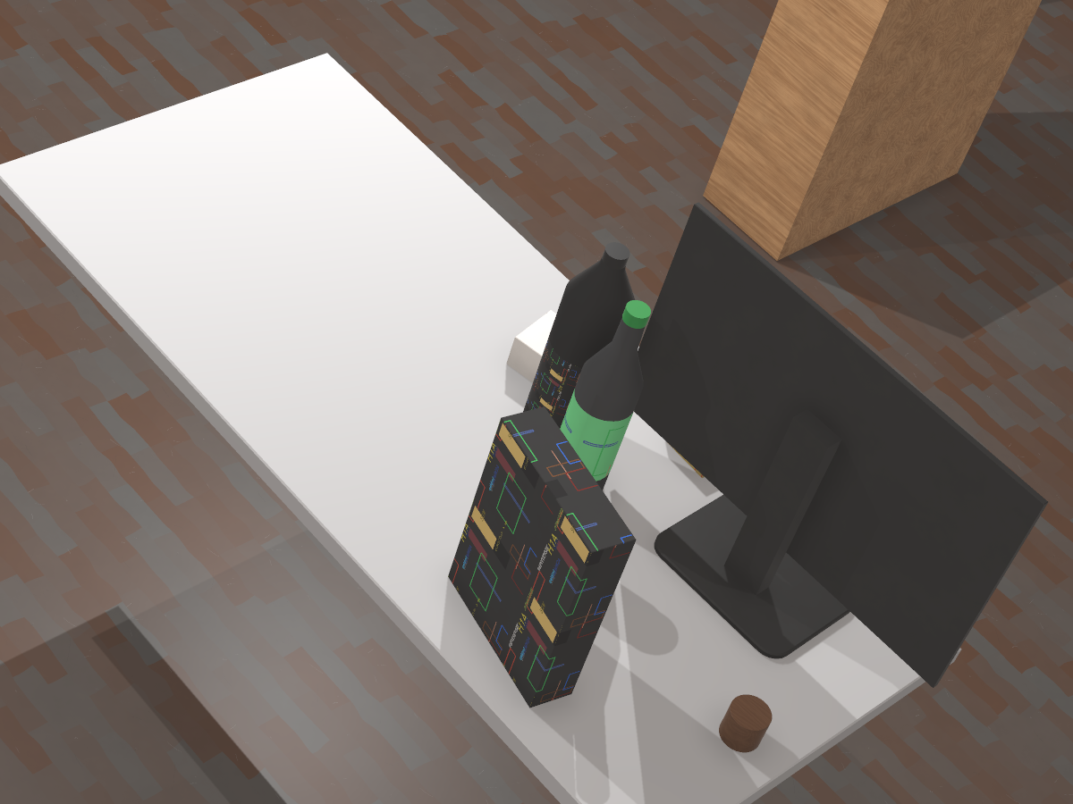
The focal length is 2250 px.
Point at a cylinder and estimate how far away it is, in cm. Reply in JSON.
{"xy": [745, 723], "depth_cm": 254.3}
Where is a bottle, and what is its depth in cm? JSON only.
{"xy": [607, 396], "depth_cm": 264.5}
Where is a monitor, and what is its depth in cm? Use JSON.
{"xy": [816, 467], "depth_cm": 256.6}
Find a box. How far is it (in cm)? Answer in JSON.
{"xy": [539, 556], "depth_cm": 244.4}
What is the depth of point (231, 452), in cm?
373.8
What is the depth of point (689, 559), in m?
2.743
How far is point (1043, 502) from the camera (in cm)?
237.8
